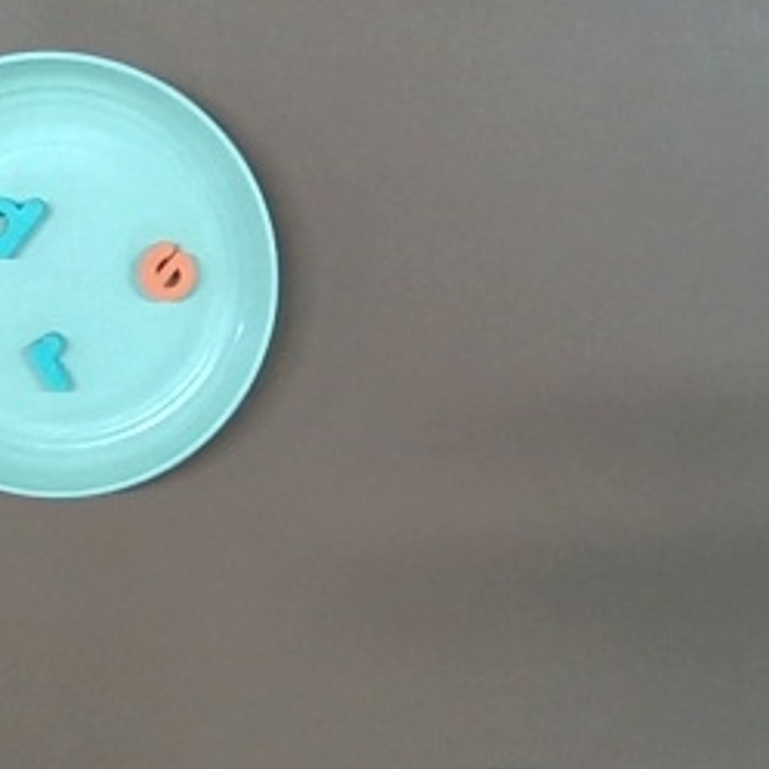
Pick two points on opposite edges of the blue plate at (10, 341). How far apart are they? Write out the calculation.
Physical size ~ 19.8 cm
Opposite edges: (52, 54), (52, 495)
Apparent size = 495 - 54 = 441 px
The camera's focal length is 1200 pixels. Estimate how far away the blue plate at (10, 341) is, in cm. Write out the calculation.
Depth = focal length * physical size / apparent size = 1200 * 19.8 / 441 = 53.9 cm
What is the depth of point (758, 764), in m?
0.601
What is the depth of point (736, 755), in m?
0.600
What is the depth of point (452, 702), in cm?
59.4
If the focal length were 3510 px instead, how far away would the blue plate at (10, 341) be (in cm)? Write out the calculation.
Depth = focal length * physical size / apparent size = 3510 * 19.8 / 441 = 157.6 cm
